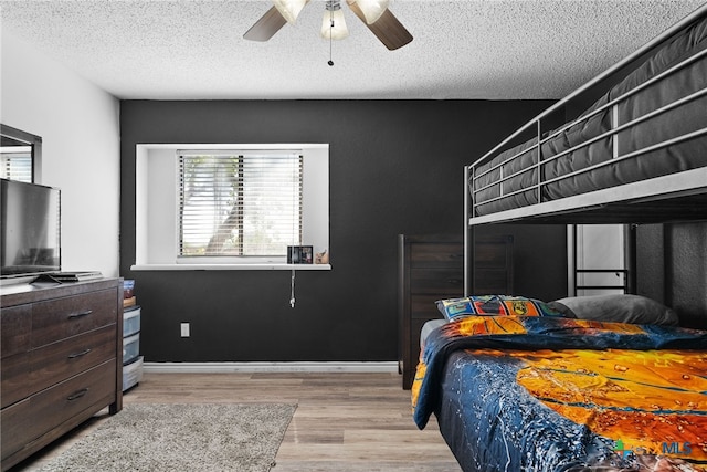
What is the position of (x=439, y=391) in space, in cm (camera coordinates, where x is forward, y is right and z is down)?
(226, 38, 70)

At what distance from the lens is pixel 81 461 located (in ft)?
8.27

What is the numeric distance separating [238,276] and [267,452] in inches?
78.7

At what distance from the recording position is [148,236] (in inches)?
181

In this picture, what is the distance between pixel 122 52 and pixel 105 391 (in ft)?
7.13

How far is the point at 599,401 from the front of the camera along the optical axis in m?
1.46

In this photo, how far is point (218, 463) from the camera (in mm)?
2494

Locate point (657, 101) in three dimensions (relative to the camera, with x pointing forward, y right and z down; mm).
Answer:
(1279, 772, -342)

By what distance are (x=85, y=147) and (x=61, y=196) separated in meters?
0.52

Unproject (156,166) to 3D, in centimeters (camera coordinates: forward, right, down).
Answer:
(459, -179, -63)

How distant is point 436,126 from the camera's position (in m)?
4.40

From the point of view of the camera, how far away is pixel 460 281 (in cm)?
389

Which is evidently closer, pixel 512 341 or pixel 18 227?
pixel 512 341

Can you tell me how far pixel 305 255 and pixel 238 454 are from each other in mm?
2074

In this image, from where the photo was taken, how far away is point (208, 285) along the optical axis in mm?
4379

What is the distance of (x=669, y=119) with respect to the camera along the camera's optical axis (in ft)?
3.98

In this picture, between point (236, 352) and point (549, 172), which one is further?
point (236, 352)

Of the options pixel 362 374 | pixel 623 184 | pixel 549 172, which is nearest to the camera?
pixel 623 184

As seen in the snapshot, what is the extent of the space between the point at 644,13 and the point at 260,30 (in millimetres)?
2087

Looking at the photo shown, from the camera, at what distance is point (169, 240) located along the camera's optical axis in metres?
4.59

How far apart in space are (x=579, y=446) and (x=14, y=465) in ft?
8.46

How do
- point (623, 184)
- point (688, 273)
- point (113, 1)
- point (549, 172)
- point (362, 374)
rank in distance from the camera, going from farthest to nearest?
point (362, 374), point (688, 273), point (113, 1), point (549, 172), point (623, 184)
